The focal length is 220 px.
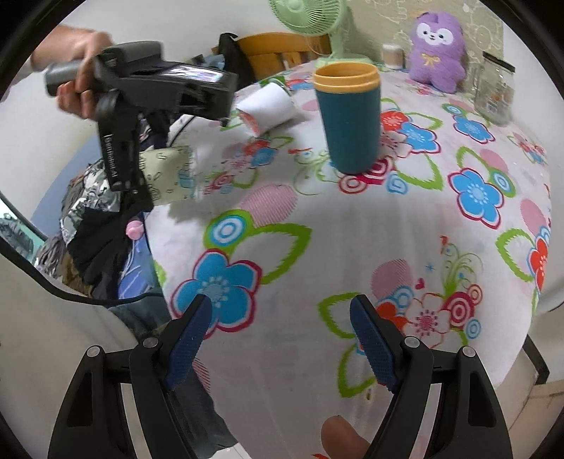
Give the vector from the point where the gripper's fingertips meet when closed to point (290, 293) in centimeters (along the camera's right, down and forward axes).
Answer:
(0.7, 0.4, 3.5)

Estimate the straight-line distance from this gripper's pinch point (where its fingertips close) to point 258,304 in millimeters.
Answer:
43

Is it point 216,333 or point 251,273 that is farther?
point 251,273

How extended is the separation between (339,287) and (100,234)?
948 mm

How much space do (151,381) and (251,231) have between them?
0.167 metres

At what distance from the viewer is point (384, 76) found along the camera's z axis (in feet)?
1.182

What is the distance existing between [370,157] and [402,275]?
120mm

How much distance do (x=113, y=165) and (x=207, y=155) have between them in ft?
0.651

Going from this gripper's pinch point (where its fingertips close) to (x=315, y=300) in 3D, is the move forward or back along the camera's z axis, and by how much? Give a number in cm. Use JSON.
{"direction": "forward", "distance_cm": 2.7}

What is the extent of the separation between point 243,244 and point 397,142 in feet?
0.730

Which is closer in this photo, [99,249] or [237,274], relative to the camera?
[237,274]

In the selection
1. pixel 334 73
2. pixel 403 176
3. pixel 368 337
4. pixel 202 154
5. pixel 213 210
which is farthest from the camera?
pixel 202 154

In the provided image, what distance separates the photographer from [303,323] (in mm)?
150

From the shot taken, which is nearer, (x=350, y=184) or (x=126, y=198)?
(x=350, y=184)

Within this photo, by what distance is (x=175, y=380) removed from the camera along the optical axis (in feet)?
0.204

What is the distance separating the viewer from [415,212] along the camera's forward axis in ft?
0.559

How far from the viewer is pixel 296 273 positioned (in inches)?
6.78

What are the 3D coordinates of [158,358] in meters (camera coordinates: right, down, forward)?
(-0.045, 0.044, 0.063)

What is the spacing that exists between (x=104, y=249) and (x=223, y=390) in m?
0.860

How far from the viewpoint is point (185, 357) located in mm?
75

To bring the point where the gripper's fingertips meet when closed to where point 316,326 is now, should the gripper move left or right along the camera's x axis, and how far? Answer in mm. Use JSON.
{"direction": "right", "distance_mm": 24}

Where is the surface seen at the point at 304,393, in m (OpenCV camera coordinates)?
(0.016, 0.104, 0.122)

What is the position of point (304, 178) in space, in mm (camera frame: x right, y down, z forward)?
(25, -67, 227)

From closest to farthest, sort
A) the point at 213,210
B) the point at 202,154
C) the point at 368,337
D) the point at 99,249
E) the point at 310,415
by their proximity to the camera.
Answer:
the point at 368,337
the point at 310,415
the point at 213,210
the point at 202,154
the point at 99,249

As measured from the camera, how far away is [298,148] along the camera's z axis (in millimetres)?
259

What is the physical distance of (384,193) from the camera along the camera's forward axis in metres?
0.190

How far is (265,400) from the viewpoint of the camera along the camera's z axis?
0.124 m
